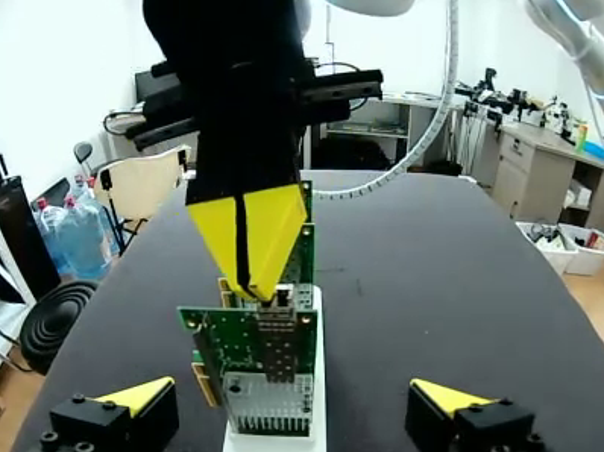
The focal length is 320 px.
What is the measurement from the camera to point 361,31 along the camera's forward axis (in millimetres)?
2508

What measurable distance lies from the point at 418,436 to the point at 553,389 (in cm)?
27.6

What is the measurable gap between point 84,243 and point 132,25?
2524 mm

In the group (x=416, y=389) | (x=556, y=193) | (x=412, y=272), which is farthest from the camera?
(x=556, y=193)

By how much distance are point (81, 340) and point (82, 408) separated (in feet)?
1.010

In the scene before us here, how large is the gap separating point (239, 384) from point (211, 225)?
94 millimetres

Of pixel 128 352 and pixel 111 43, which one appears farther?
pixel 111 43

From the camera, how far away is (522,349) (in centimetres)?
27.5

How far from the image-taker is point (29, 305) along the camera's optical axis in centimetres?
109.7

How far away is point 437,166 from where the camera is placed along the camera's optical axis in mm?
2546

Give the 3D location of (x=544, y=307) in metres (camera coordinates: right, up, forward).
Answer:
(0.330, -0.096, 0.330)

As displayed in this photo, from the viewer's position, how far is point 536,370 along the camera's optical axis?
24.7cm

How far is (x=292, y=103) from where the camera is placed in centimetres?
14.7

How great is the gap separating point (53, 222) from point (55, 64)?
133.0 centimetres

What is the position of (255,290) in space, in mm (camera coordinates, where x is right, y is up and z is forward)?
(-16, -22, 109)

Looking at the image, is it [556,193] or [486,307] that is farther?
[556,193]

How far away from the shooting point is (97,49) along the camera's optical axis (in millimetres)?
2106

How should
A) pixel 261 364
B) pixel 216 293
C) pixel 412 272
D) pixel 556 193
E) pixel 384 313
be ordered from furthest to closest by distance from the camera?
pixel 556 193
pixel 412 272
pixel 216 293
pixel 384 313
pixel 261 364

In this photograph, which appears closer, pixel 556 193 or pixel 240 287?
pixel 240 287

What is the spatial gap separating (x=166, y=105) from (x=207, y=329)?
0.381 ft

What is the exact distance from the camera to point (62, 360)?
256 mm

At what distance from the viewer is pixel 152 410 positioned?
77 millimetres

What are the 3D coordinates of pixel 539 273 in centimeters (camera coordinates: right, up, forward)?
(37.0, -6.0, 39.2)
